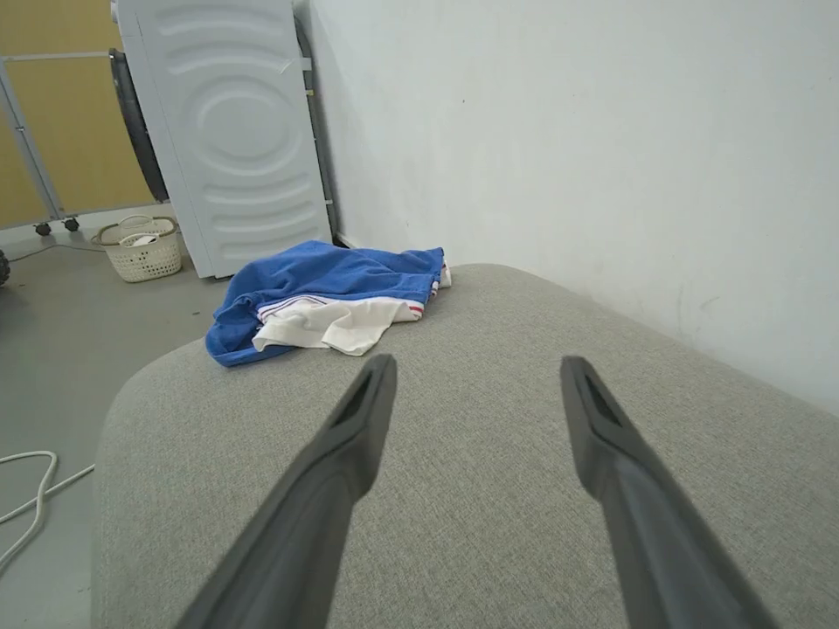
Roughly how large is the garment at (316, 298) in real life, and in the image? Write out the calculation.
Actual span: about 22.4 cm
Opposite edges: (219, 308), (436, 288)
Span in the image = sqrt((436 - 219)^2 + (308 - 288)^2) = 218 px
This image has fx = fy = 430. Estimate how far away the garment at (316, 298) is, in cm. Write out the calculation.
Depth = focal length * actual span / span in the image = 430 * 22.4 / 218 = 44.2 cm
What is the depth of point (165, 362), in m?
0.44
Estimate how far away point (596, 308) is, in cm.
51.2
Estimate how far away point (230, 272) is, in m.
1.51
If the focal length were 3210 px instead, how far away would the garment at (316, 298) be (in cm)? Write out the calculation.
Depth = focal length * actual span / span in the image = 3210 * 22.4 / 218 = 329.8 cm
